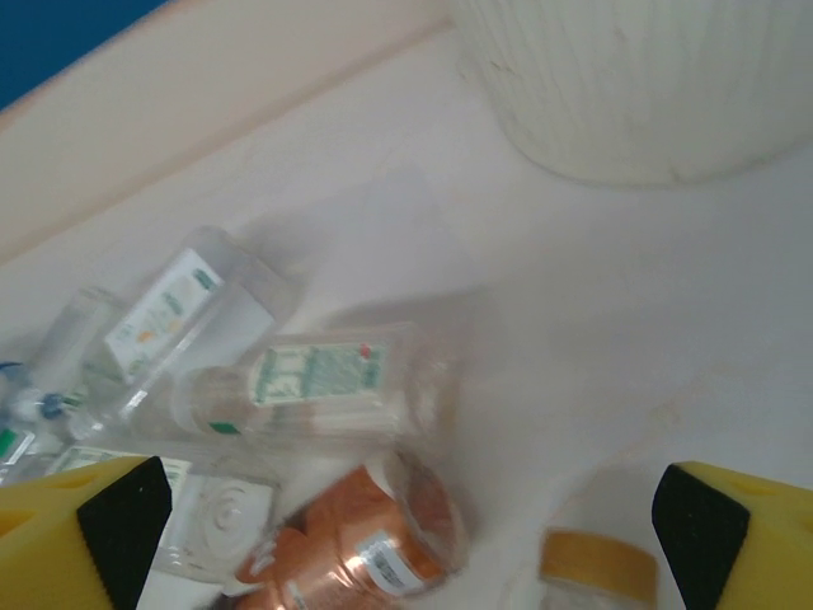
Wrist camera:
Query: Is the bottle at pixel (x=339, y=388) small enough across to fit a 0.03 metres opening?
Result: no
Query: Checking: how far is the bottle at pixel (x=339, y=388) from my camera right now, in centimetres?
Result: Its depth is about 22.9 centimetres.
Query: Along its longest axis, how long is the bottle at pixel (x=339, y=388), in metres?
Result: It measures roughly 0.164 metres.
